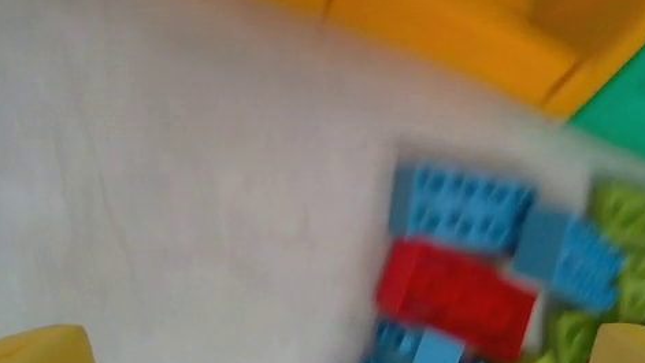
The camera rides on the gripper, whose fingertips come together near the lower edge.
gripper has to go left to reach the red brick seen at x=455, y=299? no
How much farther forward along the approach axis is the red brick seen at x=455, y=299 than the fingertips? 10.5 centimetres
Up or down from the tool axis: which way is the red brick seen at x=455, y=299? down
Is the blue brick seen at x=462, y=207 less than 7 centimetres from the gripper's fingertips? no
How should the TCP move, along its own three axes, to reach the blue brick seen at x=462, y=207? 5.2 centimetres right, 5.0 centimetres down, 12.6 centimetres forward
